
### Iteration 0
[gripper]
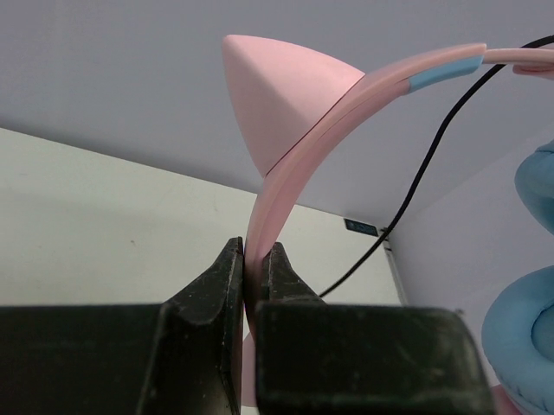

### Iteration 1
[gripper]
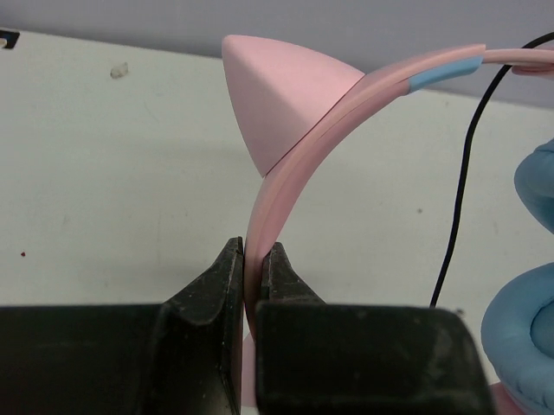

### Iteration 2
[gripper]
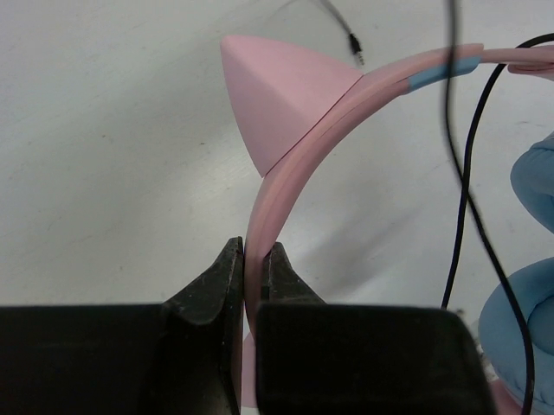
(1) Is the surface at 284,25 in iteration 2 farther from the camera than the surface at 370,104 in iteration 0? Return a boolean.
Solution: true
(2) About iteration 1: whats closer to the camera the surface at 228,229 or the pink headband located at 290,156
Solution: the pink headband located at 290,156
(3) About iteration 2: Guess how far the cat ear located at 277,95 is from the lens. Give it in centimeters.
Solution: 11.2 cm
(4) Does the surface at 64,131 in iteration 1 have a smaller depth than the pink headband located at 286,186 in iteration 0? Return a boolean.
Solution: false
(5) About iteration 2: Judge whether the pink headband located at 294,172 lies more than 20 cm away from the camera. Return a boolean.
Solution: false
